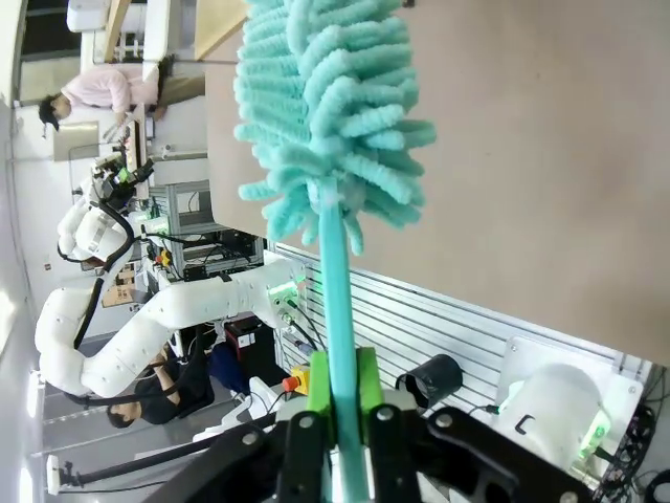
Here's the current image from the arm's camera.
> Which is the more distant of pixel (553,211) and pixel (561,339)?
pixel (561,339)
> If I'm looking through this camera, how far away is pixel (82,376) in millimetres? Number only.
718
> Pixel (493,331) is how far from the camera in millimetres? Number only.
581
> Tell me the distance between pixel (82,376) and pixel (75,145). Give it in millimetres. Number only.
5726
> Work out how far pixel (433,113) is from the camera's viewpoint. Give it in millimetres. Number only.
438
> Could you estimate how far pixel (552,118) is from the camera in millimetres? Number only.
319
